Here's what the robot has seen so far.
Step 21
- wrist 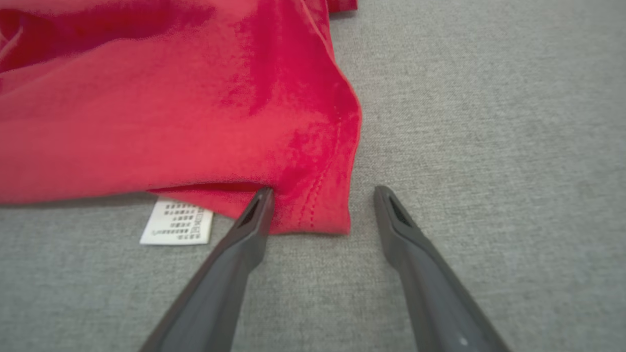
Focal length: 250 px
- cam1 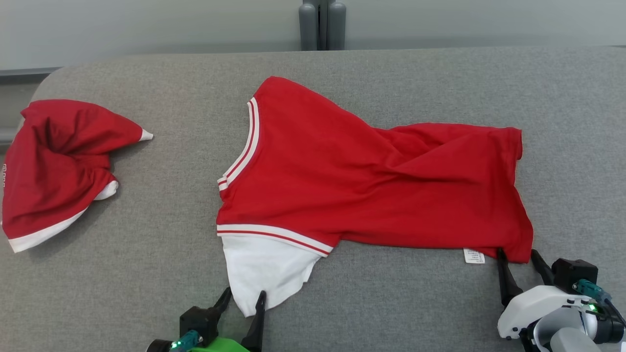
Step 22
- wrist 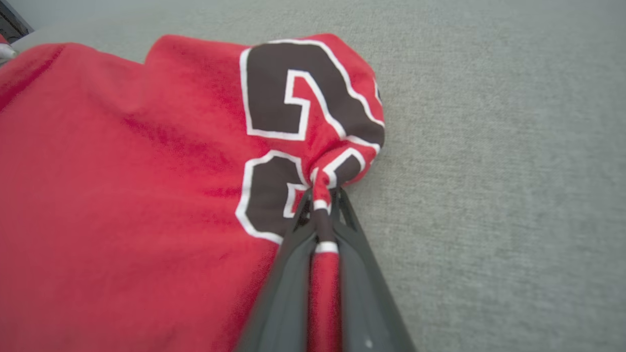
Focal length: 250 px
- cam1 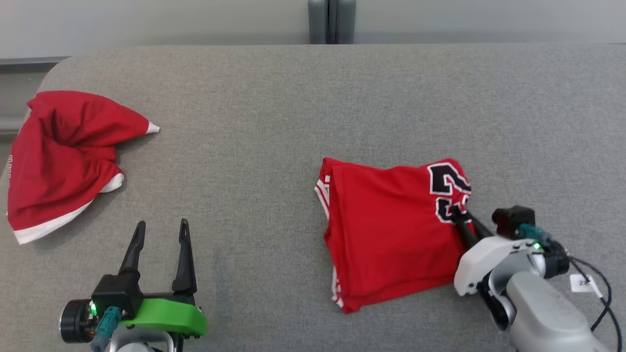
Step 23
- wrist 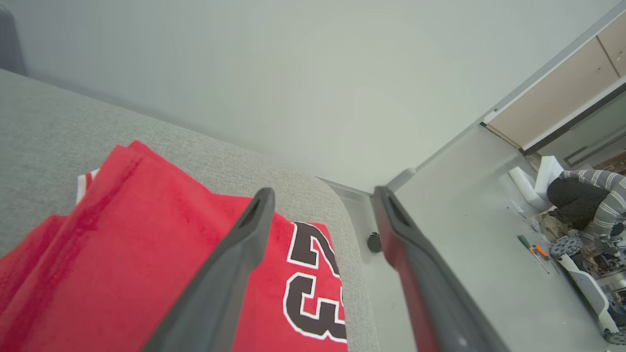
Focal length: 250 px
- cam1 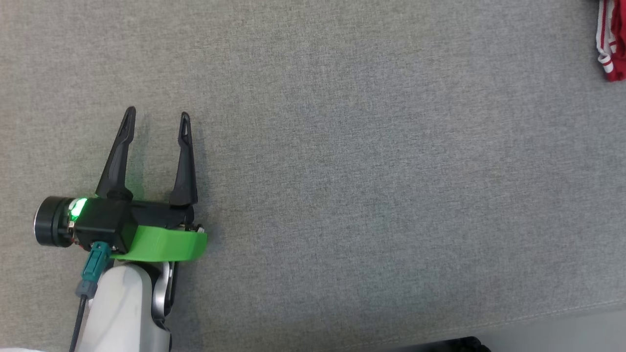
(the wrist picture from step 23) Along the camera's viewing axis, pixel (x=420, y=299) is 64 millimeters out.
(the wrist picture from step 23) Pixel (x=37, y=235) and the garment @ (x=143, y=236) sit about 45 millimeters from each other.
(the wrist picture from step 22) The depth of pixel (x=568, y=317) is 75 millimeters.
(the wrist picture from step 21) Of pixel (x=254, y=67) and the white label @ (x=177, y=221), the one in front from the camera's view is the white label @ (x=177, y=221).
